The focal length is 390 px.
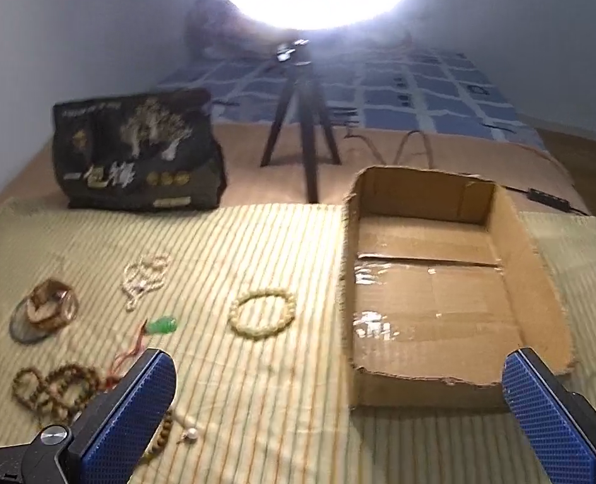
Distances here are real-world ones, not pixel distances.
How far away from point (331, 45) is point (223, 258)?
3.189 ft

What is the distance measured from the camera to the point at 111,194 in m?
0.460

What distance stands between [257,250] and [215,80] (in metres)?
0.744

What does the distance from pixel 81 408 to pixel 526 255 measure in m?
0.418

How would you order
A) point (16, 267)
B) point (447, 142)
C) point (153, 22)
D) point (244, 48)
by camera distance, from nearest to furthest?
point (16, 267) < point (447, 142) < point (153, 22) < point (244, 48)

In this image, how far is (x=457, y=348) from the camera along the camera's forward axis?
0.295 m

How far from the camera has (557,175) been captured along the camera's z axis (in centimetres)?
55.2

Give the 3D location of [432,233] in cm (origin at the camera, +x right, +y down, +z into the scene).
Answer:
(14.9, -1.0, 41.5)

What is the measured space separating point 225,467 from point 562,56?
1.948 meters

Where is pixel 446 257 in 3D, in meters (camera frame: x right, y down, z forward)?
(0.152, 0.017, 0.381)

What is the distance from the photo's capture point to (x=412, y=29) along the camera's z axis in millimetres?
1037

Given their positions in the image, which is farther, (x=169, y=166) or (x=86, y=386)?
(x=169, y=166)

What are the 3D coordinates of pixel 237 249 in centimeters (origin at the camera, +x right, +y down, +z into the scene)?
(-6.5, 0.8, 41.4)

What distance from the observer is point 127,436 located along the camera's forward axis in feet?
0.259

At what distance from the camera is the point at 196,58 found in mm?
1189

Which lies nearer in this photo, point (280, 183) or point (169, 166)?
point (169, 166)

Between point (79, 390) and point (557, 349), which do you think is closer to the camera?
point (557, 349)

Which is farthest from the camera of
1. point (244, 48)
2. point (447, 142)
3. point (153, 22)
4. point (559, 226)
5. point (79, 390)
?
point (244, 48)

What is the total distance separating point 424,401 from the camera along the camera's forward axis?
23.5 cm

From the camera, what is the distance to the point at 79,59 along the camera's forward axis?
2.275ft

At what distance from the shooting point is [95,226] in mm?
450

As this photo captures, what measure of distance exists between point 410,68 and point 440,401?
110.8 cm

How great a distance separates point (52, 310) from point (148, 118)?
0.241 metres
